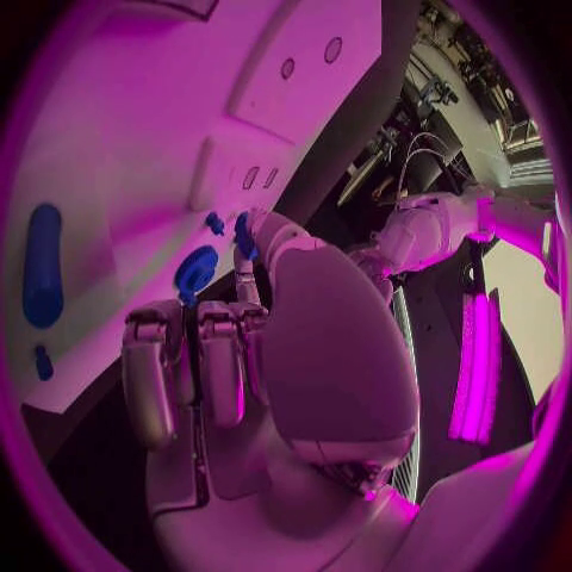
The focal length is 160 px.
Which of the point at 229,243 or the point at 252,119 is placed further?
the point at 229,243

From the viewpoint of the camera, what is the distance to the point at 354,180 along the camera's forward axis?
50.09 inches

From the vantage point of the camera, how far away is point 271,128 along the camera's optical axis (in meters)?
0.11

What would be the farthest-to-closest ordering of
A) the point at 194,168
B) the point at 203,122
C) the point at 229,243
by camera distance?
the point at 229,243
the point at 194,168
the point at 203,122

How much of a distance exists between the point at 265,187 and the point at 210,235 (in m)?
0.08

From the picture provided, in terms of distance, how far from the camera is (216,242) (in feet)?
0.64

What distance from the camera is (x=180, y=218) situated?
11.4cm

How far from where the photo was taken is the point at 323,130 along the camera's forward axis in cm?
18.2

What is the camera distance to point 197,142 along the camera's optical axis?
0.257 feet

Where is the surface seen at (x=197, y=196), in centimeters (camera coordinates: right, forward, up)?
(-6.4, 10.7, 5.5)

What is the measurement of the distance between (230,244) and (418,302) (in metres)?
2.52

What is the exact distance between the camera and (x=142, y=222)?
81 mm

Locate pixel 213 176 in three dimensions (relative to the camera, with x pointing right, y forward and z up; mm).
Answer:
(-51, 107, 66)

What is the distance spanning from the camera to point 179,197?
9.8 cm

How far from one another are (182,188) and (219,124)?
0.144 ft

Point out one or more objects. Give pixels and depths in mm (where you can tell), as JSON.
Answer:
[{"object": "small blue peg", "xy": [244, 234]}, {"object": "toothed blue gear", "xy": [196, 272], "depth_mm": 175}]

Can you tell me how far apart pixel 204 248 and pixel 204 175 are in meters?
0.09

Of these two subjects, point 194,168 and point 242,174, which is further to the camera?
point 242,174
